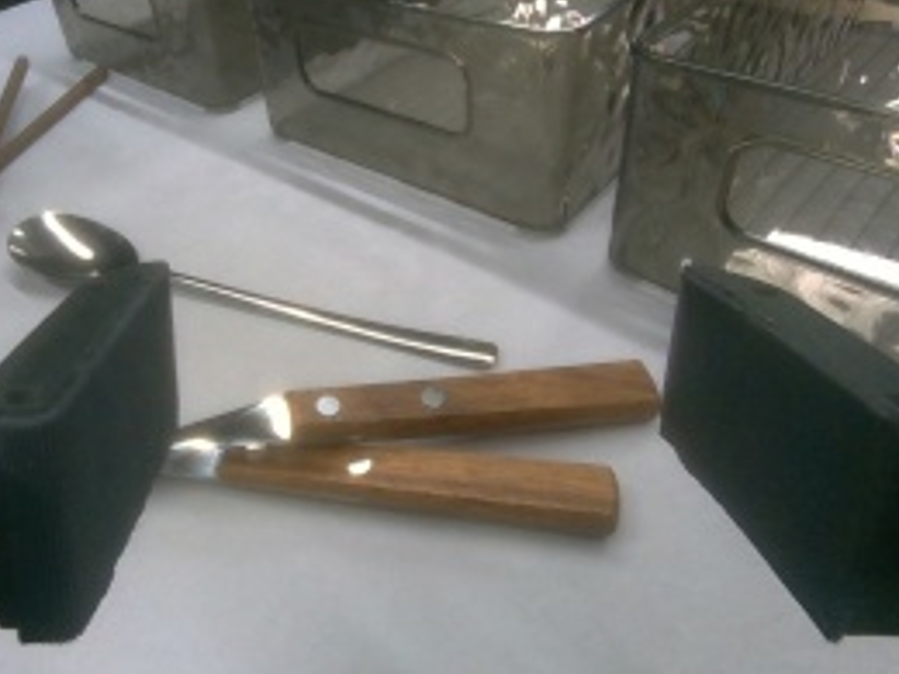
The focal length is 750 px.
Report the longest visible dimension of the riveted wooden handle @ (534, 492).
approximately 9.5 cm
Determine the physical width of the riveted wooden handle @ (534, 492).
approximately 1.4 cm
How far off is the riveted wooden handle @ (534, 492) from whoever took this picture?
approximately 17.5 cm
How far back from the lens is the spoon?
approximately 27.6 cm
